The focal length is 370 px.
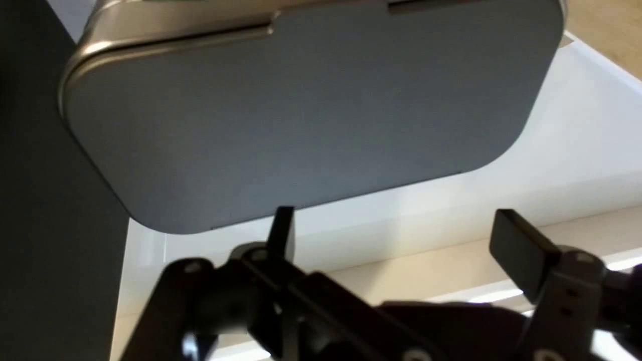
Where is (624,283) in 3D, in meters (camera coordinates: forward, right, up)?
(0.111, 0.091, -0.031)

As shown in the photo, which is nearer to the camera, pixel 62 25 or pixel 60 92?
pixel 60 92

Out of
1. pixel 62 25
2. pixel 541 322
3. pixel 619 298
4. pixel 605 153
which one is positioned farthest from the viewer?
pixel 605 153

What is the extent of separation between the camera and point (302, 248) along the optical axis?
2.372 ft

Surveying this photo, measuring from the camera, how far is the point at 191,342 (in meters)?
0.082

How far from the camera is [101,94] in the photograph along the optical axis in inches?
6.40

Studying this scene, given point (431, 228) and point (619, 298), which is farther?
point (431, 228)

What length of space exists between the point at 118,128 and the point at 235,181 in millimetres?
71

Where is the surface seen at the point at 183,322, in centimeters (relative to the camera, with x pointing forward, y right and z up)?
(8.6, -3.3, -3.3)

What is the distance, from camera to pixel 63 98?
0.516 feet

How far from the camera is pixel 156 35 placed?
15.6 centimetres

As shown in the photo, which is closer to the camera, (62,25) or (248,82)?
(248,82)

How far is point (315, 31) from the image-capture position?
0.169 m

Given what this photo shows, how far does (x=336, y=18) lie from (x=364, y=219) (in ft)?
1.824

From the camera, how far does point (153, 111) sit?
177mm

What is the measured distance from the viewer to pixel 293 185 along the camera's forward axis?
0.240 metres

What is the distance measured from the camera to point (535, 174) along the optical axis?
0.719 meters

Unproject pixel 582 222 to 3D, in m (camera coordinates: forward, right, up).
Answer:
(0.898, 0.631, -0.099)

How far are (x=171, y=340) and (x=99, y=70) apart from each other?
12.5 centimetres

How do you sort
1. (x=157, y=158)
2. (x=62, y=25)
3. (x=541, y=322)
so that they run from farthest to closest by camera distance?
(x=62, y=25)
(x=157, y=158)
(x=541, y=322)

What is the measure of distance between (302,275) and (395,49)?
0.444 ft

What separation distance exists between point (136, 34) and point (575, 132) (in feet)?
2.349
